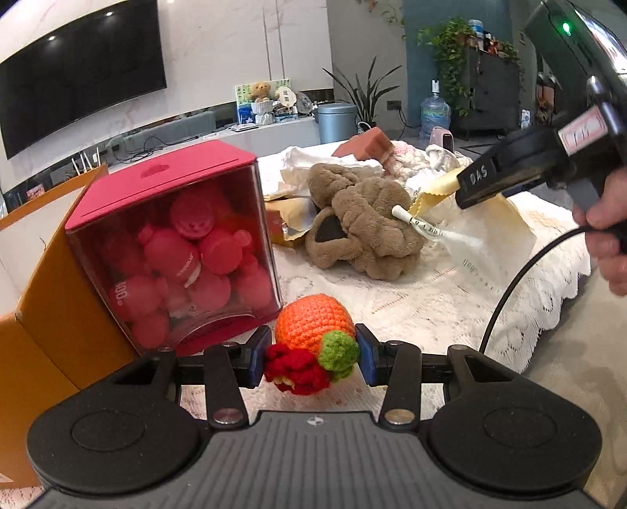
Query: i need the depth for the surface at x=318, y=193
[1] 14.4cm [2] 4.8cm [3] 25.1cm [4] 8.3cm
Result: 3
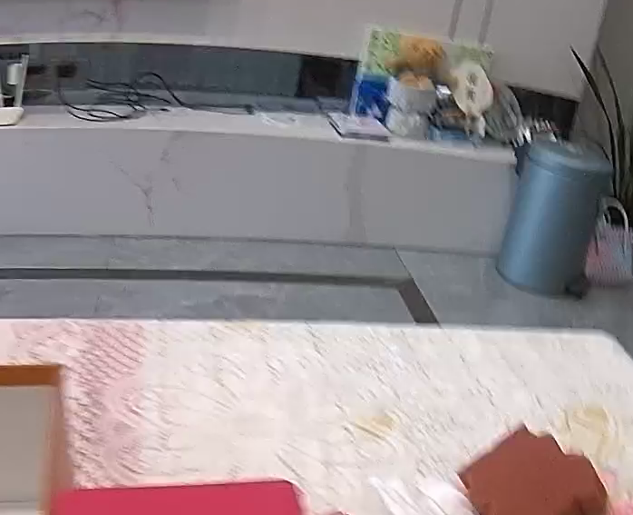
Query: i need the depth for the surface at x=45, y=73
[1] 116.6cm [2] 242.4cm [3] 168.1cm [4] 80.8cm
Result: 3
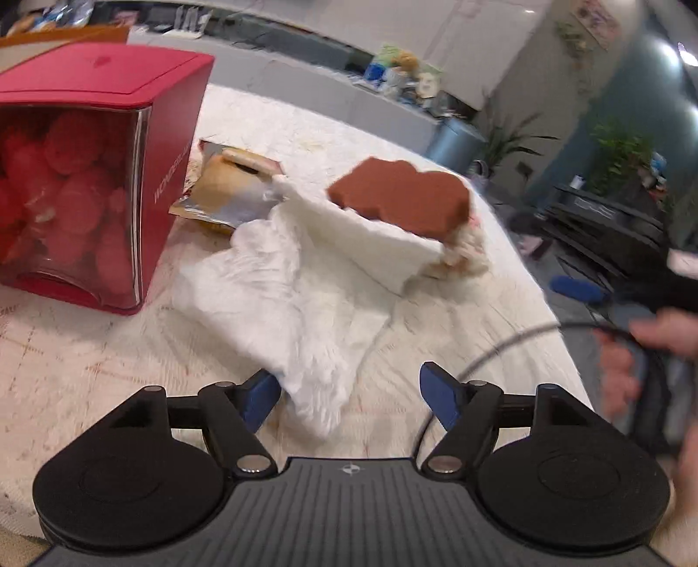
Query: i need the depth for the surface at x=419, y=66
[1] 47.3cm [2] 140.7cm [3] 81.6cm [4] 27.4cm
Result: 2
